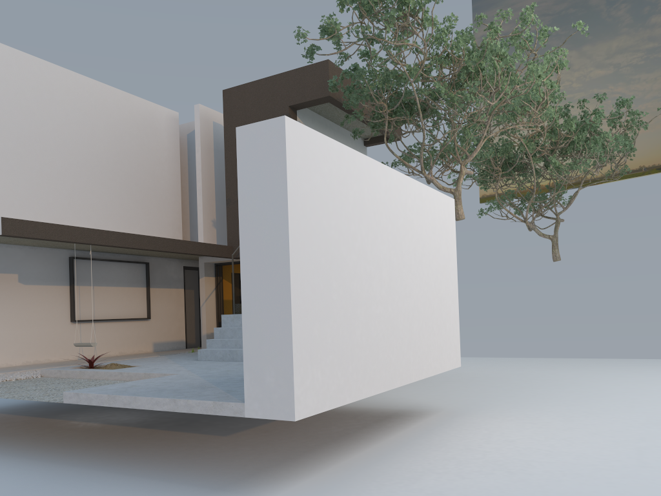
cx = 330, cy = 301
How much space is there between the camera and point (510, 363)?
47.9ft

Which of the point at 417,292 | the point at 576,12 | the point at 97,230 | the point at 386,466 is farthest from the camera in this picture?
the point at 576,12

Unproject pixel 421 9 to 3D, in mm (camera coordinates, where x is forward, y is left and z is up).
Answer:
(8182, -1311, 4198)

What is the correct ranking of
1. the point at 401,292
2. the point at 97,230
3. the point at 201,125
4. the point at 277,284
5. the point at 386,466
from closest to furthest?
1. the point at 277,284
2. the point at 386,466
3. the point at 401,292
4. the point at 97,230
5. the point at 201,125

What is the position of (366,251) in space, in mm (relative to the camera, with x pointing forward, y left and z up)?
(5557, -356, 491)

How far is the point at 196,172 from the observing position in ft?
44.3

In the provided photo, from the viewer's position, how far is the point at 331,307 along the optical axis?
4.91 metres

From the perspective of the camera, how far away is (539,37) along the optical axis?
8.71m

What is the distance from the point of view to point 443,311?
7.44 meters

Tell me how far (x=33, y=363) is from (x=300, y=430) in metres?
6.15

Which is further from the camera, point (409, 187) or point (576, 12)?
point (576, 12)

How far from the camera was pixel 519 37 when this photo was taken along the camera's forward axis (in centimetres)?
884

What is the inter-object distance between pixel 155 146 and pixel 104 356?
16.4ft

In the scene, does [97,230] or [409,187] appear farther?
[97,230]

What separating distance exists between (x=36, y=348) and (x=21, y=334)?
1.26 feet

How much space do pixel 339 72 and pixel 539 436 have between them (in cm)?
849

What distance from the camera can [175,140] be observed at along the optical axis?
13874mm

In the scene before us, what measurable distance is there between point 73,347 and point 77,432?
4.21 metres

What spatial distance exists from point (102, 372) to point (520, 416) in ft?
18.8

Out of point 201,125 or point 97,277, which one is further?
point 201,125

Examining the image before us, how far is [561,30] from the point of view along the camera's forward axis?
20.2 metres

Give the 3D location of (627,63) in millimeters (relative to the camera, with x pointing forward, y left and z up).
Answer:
(18642, -9723, 7790)

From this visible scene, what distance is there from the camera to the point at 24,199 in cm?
1049
